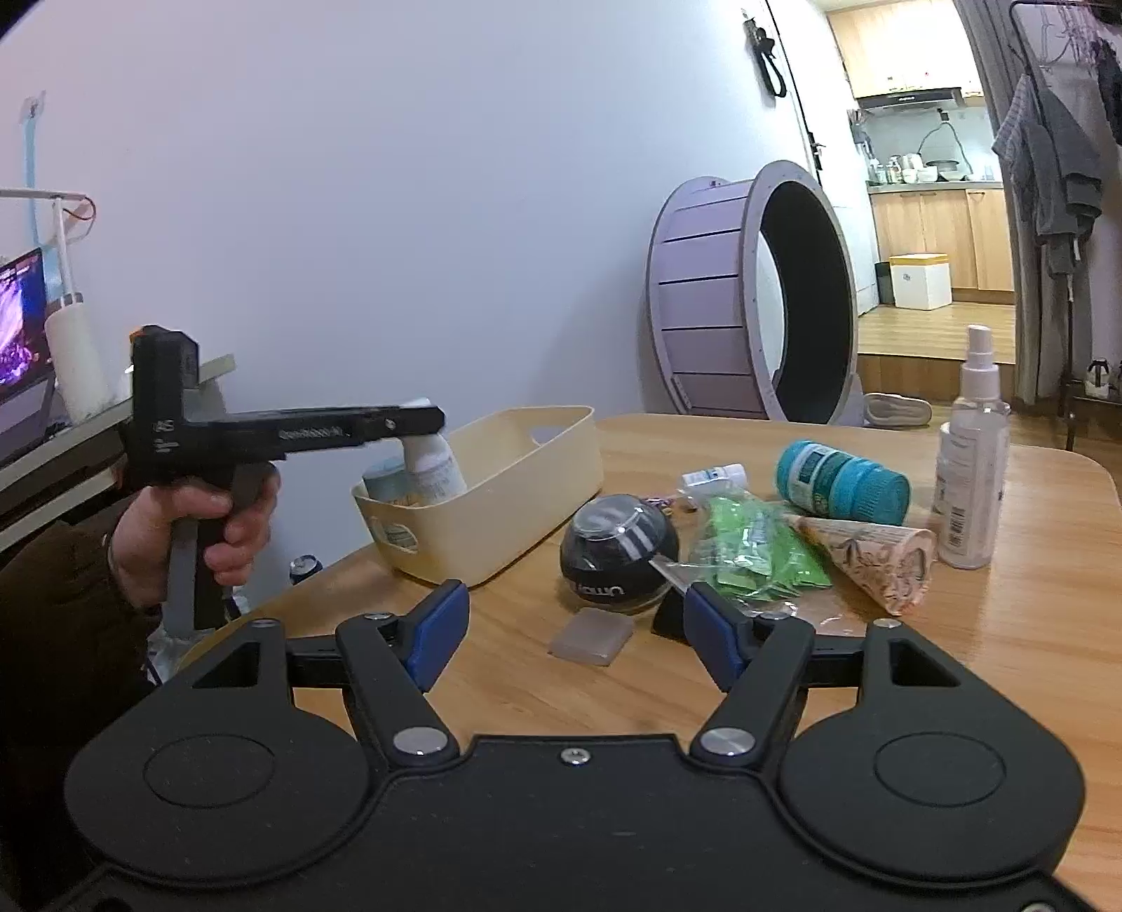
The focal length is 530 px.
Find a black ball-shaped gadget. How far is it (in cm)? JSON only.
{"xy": [618, 555], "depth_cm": 28.4}
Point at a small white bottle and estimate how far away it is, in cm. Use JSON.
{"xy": [712, 478], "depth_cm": 38.5}
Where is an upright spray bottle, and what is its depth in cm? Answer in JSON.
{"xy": [975, 450], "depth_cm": 21.9}
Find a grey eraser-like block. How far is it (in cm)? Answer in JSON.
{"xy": [591, 635], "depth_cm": 27.8}
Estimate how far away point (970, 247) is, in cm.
236.5
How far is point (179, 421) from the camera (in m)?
0.223
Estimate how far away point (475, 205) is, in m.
1.028
